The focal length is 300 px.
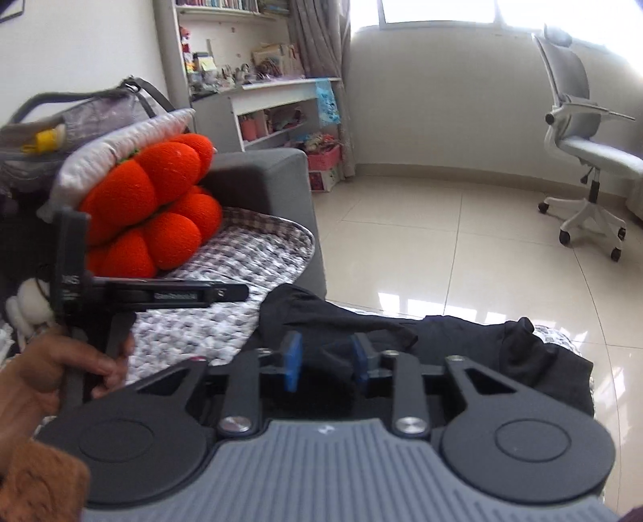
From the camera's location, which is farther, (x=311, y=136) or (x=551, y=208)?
(x=311, y=136)

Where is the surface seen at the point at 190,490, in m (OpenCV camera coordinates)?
(-0.022, 0.037, 0.035)

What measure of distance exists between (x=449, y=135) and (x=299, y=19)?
4.273 ft

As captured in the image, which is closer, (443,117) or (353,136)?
(443,117)

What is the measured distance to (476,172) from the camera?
1.784 metres

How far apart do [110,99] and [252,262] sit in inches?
22.26

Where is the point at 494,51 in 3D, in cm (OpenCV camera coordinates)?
(106.6, -134.3, 126.7)

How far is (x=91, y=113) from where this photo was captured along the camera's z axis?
0.473 metres

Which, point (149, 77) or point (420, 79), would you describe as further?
point (420, 79)

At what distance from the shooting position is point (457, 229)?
1.344 meters

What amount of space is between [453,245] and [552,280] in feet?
1.555

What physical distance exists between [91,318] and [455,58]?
6.903ft

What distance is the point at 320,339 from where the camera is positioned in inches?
13.69

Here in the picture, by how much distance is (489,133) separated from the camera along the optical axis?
1.596 metres

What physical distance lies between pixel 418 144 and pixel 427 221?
2.462 feet

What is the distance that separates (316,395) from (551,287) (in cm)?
109.1

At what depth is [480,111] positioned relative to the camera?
154.4 cm

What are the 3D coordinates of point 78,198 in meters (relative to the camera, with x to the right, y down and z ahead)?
(-0.504, -0.139, 0.448)

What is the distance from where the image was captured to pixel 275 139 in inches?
68.40

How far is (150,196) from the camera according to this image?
0.496 metres

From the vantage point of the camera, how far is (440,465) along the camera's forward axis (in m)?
0.042

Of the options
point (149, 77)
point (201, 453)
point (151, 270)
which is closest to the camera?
point (201, 453)

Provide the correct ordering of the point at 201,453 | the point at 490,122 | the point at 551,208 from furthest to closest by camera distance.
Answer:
the point at 490,122
the point at 551,208
the point at 201,453
